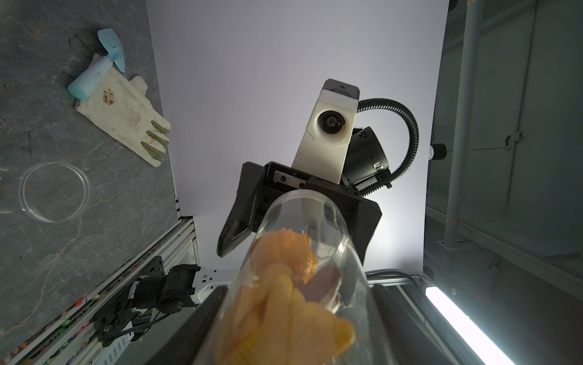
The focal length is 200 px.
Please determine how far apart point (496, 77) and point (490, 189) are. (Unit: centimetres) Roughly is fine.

114 centimeters.

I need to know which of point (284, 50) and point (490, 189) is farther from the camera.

Point (490, 189).

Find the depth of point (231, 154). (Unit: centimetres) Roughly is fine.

73 centimeters.

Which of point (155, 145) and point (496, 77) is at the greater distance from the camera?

Point (496, 77).

